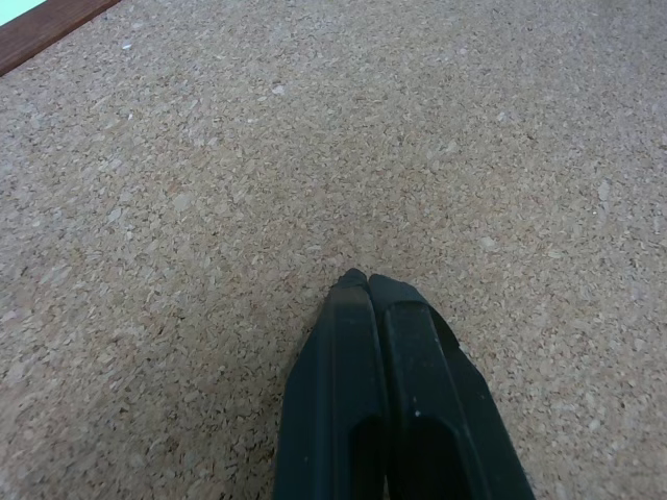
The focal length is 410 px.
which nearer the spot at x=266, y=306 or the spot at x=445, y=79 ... The spot at x=266, y=306
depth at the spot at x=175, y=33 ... 151 millimeters
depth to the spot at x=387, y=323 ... 76 millimeters
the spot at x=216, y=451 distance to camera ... 88 millimeters
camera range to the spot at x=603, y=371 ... 101 millimeters
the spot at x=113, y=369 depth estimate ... 94 millimeters
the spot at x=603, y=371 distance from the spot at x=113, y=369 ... 119 millimeters
